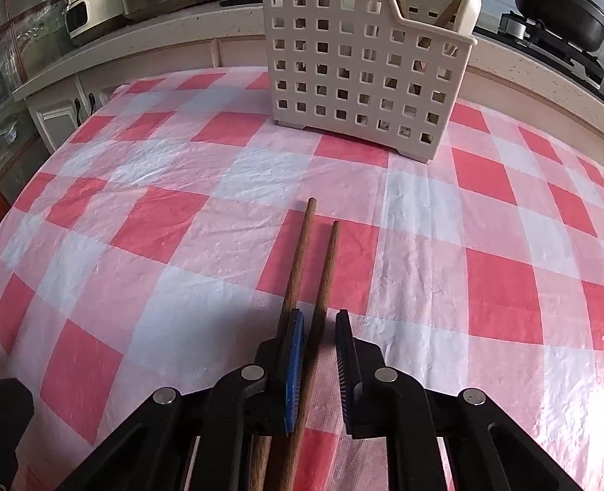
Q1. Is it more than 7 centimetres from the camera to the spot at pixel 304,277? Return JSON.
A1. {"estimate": true}

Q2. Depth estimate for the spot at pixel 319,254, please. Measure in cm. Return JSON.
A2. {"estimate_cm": 15.6}

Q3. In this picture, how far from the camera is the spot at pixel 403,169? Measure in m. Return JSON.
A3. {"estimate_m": 0.198}

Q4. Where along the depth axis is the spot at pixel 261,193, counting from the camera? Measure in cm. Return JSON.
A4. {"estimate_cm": 18.5}

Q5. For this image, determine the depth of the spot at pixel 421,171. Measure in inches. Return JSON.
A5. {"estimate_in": 7.8}

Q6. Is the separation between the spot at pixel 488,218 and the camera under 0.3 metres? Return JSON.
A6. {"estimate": true}

